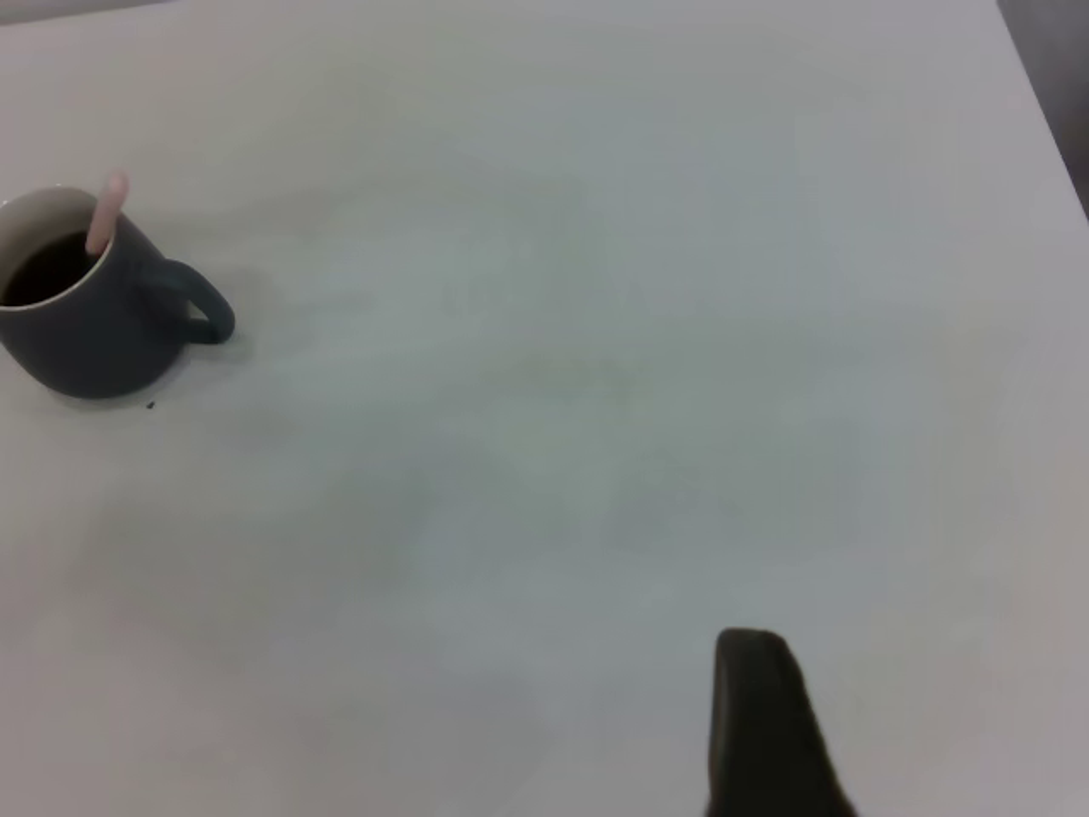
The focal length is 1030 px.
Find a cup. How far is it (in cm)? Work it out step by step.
Pixel: (99, 327)
Edges: (35, 375), (143, 235)
Apparent size = sqrt((143 - 35)^2 + (375 - 235)^2) = 177 px
True size: about 9.2 cm
Depth = focal length * true size / apparent size = 1030 * 9.2 / 177 = 53.5 cm
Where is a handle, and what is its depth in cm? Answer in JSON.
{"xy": [172, 276], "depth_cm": 53.5}
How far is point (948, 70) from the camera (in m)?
0.64
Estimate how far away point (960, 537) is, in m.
0.49
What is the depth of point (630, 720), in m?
0.46
